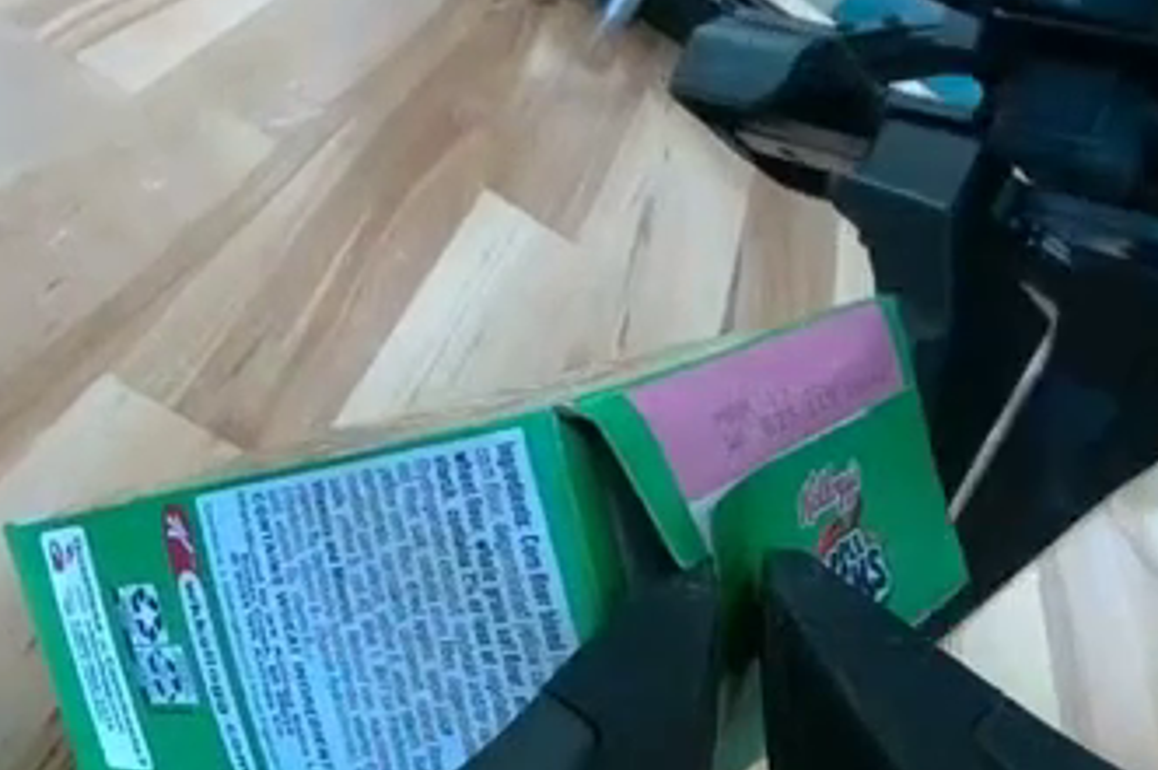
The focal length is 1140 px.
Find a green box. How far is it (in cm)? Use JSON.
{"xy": [313, 614], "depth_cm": 12.5}
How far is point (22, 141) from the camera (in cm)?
26.0
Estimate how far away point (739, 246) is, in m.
0.421
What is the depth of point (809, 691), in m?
0.083
